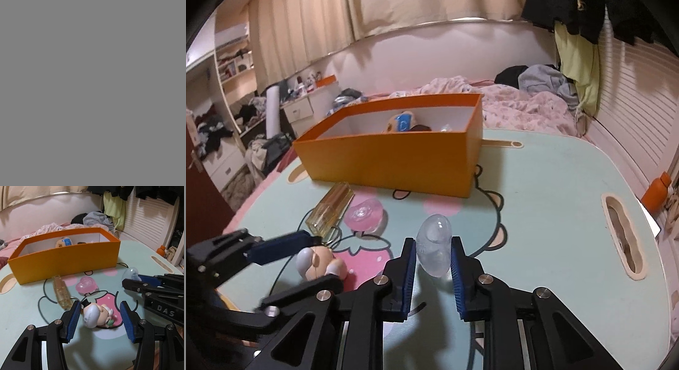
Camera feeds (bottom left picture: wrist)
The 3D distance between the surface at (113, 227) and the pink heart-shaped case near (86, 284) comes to 113.6 centimeters.
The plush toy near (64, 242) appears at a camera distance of 24.6 centimeters.
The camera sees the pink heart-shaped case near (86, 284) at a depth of 17.0 centimeters.
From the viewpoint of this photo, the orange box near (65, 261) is 18.1 centimeters away.
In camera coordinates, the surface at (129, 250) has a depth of 30.5 centimeters.
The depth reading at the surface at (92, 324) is 10.8 centimeters.
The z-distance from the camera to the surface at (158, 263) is 25.4 centimeters.
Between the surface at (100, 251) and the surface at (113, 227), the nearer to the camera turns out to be the surface at (100, 251).
